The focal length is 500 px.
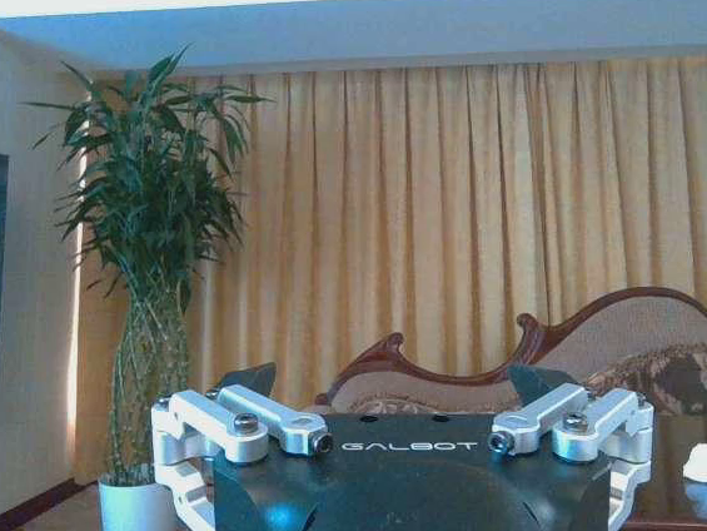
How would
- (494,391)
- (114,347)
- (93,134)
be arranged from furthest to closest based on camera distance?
(114,347)
(93,134)
(494,391)

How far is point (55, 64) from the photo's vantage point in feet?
8.71

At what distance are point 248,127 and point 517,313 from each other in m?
1.81

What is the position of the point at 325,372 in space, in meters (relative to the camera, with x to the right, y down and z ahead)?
(-0.146, 0.577, 2.670)

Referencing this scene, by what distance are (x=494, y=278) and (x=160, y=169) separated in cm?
170.3

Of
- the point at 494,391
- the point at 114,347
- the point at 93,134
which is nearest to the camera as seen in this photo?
the point at 494,391

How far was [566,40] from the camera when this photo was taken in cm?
241.2

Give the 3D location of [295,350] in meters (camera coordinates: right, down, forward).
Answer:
(-0.311, 0.460, 2.701)

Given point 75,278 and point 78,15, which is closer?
point 78,15

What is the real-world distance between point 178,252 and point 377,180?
45.66 inches

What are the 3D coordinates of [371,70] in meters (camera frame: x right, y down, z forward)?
(0.102, -1.110, 2.779)

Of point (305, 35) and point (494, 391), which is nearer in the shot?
point (494, 391)

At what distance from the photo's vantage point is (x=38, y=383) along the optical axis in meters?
2.50

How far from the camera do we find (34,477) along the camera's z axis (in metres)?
2.47

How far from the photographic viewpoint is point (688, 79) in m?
2.62

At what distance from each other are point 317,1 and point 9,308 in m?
1.99

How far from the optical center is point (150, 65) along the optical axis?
2.67 m

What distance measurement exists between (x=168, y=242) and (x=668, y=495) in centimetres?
188.5

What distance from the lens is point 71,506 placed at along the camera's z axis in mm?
2550

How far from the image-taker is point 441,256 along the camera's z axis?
264.5 cm

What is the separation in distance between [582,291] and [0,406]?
2916mm

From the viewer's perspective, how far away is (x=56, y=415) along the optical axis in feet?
8.60

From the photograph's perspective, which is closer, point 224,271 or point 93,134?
point 93,134
